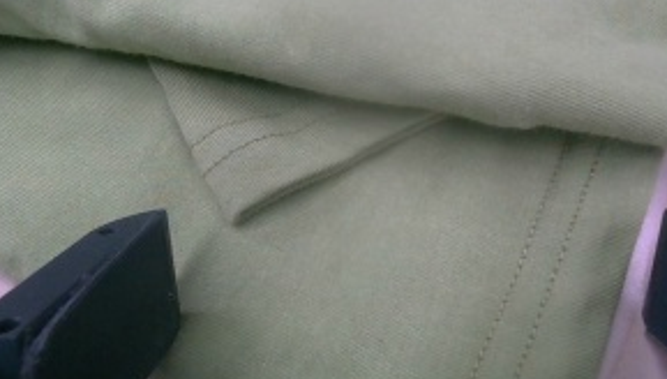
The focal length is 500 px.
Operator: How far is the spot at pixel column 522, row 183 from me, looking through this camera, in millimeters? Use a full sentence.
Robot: Measured from the camera, the spot at pixel column 522, row 183 is 99 mm away.
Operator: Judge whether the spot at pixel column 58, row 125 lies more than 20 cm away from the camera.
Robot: no
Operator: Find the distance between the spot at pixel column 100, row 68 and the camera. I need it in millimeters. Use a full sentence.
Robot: The spot at pixel column 100, row 68 sits 121 mm from the camera.
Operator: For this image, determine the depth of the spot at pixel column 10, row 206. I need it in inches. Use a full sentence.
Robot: The depth of the spot at pixel column 10, row 206 is 4.4 in.
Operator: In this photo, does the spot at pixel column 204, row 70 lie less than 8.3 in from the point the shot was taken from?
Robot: yes
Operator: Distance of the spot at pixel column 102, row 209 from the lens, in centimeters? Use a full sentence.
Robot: Relative to the camera, the spot at pixel column 102, row 209 sits at a depth of 10.1 cm.
